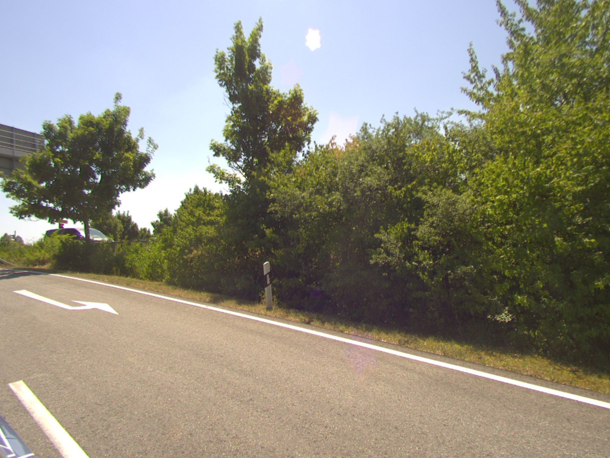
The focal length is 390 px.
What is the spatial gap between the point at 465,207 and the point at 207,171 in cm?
963

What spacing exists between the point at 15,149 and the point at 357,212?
27975mm

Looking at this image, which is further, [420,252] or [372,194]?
[372,194]

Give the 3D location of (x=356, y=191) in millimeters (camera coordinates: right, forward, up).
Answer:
(974, 7434, 691)

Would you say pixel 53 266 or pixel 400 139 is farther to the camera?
pixel 53 266

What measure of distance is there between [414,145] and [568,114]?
3.13m

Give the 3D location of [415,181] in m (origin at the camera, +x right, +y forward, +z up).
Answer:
(2.40, 8.51, 1.00)

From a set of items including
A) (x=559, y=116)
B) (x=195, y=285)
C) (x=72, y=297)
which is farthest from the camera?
(x=195, y=285)

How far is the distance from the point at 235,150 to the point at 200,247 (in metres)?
3.89

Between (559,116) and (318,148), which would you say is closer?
(559,116)

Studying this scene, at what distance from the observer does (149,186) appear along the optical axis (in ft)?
64.1

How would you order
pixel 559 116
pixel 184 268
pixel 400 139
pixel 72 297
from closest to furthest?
pixel 559 116 → pixel 400 139 → pixel 72 297 → pixel 184 268

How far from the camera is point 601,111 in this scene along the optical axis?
5732 mm

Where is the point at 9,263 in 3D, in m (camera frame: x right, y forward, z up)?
(-16.00, 21.26, -1.81)

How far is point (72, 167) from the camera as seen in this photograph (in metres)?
17.6

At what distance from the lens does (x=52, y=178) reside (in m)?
16.6

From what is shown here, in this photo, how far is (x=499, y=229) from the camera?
21.2ft

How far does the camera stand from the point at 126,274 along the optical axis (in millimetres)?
15646

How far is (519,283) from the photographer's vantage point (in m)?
5.85

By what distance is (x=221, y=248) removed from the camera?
1028 cm

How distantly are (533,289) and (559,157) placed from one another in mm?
1870

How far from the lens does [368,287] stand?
24.8 ft

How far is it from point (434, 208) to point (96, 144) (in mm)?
16544
